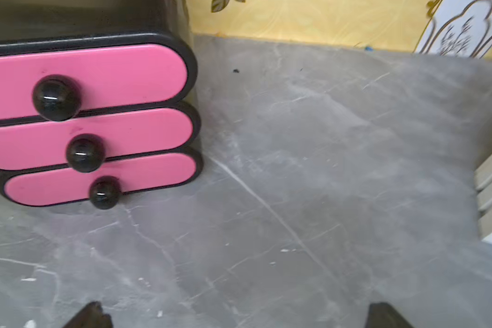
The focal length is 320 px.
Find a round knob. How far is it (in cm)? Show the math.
Position in the image: (55, 98)
Endpoints: (57, 76), (57, 120)
Size in pixels = 120 - 76 = 44 px
Physical size ≈ 2.9 cm
Depth = focal length × physical size / size in pixels = 320 × 2.9 / 44 = 21.1 cm
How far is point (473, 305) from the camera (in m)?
0.296
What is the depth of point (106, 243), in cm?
31.5
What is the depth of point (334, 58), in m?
0.516
